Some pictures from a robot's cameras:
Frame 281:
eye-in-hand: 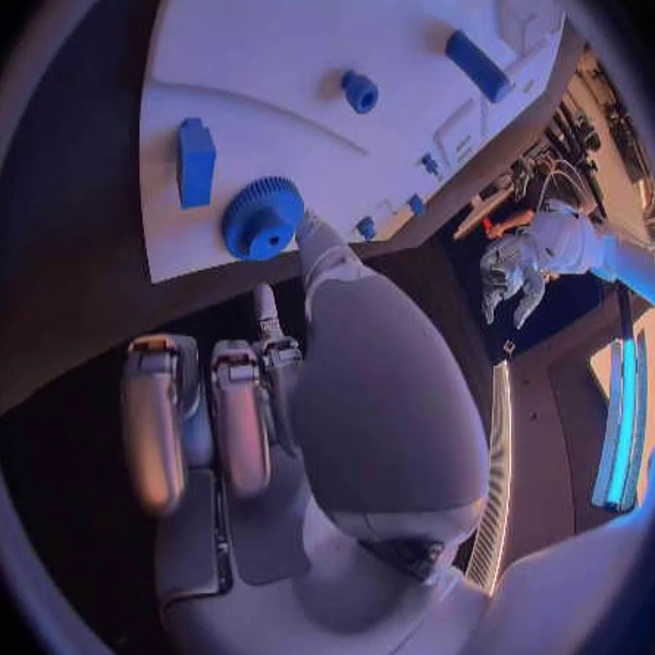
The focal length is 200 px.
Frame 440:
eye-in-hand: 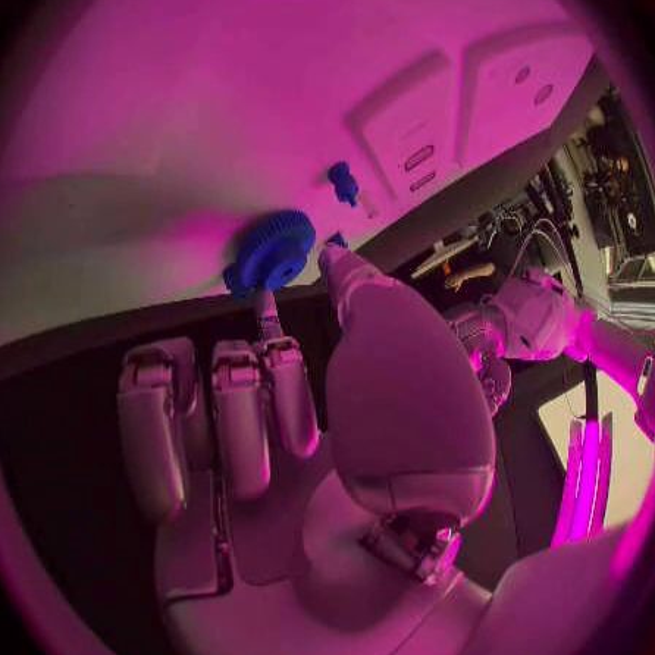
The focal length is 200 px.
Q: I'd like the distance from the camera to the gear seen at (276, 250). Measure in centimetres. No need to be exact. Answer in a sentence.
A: The camera is separated from the gear seen at (276, 250) by 13 centimeters.
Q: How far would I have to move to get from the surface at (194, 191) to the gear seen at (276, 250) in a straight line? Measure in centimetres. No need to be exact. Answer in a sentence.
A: As the crow flies, the surface at (194, 191) to the gear seen at (276, 250) is 6 centimeters.
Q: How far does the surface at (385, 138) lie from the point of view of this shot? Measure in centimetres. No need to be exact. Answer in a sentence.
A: From the lens, the surface at (385, 138) is about 8 centimeters away.
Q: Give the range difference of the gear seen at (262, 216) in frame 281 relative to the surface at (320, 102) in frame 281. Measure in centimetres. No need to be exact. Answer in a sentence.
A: The depth gap between the surface at (320, 102) in frame 281 and the farther gear seen at (262, 216) in frame 281 is 4 centimeters.
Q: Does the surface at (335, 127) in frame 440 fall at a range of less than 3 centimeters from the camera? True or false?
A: false
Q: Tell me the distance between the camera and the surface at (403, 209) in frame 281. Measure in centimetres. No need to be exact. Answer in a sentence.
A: The surface at (403, 209) in frame 281 appears at a camera distance of 28 centimeters.
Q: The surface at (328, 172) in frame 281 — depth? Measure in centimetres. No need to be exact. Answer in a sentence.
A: The surface at (328, 172) in frame 281 appears at a camera distance of 13 centimeters.
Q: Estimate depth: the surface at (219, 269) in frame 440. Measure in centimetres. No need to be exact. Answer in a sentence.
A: The distance from the camera to the surface at (219, 269) in frame 440 is 13 centimeters.
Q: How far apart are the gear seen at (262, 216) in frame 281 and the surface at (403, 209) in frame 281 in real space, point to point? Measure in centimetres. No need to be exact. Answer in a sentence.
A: In the real scene, the gear seen at (262, 216) in frame 281 and the surface at (403, 209) in frame 281 are separated by 25 centimeters, point to point.
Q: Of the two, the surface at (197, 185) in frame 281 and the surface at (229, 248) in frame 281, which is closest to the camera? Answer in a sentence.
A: Of the two, the surface at (197, 185) in frame 281 and the surface at (229, 248) in frame 281, the one nearest the camera is the surface at (197, 185) in frame 281.
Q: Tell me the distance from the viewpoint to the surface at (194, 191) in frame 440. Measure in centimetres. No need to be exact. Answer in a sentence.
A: The distance from the camera to the surface at (194, 191) in frame 440 comes out to 7 centimeters.
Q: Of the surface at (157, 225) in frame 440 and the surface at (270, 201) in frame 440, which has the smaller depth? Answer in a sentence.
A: Comparing the surface at (157, 225) in frame 440 and the surface at (270, 201) in frame 440, the smaller distance from the camera belongs to the surface at (157, 225) in frame 440.
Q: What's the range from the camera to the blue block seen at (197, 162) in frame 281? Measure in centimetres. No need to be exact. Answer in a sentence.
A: The range from the camera to the blue block seen at (197, 162) in frame 281 is 5 centimeters.
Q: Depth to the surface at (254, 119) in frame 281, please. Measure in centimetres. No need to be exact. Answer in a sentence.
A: The surface at (254, 119) in frame 281 has a depth from the camera of 7 centimeters.
